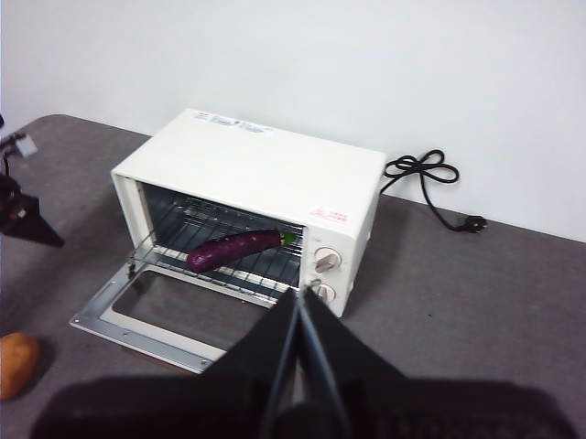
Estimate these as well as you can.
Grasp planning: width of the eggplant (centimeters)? 4
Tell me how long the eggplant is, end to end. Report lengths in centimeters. 15
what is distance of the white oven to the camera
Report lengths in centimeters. 59
